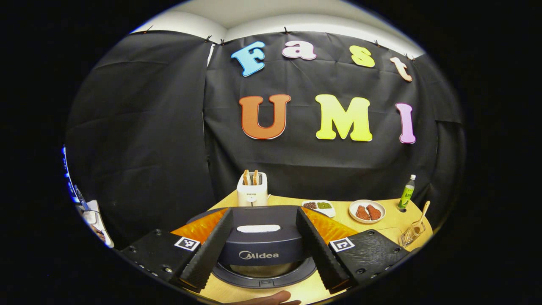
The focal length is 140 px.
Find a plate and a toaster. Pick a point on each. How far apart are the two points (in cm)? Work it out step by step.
Plate: at (367, 211), depth ≈ 45.6 cm
Toaster: at (252, 189), depth ≈ 48.3 cm
Offset across the image ≈ 54.2 cm
Depth offset = 48.3 - 45.6 = 2.7 cm
Distance = √(offset across the image² + depth offset²) = √(54.2² + 2.7²) = 54.3 cm
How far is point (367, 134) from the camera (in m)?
0.606
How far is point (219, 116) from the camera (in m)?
0.785
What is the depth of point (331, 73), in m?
0.601
